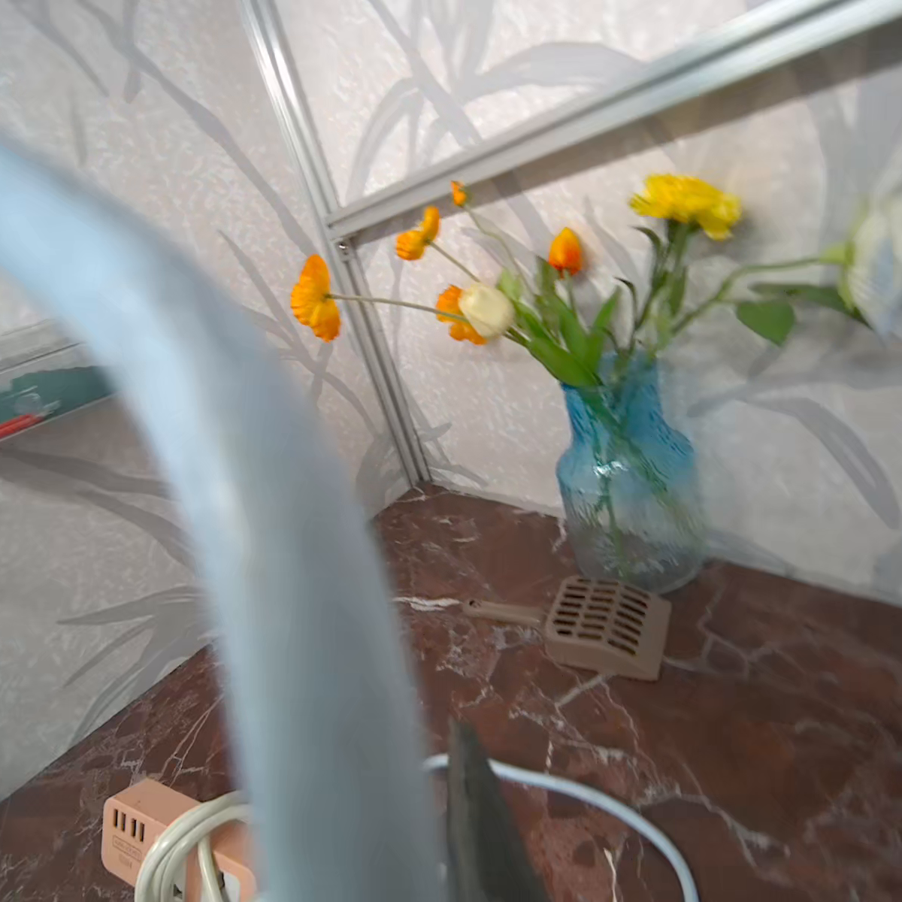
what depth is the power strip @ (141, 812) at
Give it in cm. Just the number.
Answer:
36.6
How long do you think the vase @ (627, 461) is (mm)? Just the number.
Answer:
192
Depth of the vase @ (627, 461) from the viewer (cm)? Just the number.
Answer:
44.9
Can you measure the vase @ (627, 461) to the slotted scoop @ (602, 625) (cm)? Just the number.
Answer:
13.4
